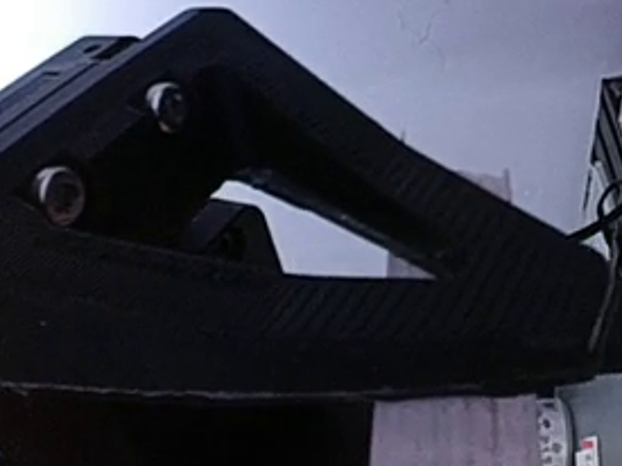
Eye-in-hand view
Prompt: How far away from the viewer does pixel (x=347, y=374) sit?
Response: about 8.4 cm

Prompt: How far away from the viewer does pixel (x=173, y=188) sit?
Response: about 11.5 cm

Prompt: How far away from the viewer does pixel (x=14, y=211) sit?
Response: about 9.5 cm

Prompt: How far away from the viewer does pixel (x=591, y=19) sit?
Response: about 54.5 cm

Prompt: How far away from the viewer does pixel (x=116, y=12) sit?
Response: about 58.2 cm

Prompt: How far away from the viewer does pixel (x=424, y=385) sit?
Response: about 8.3 cm

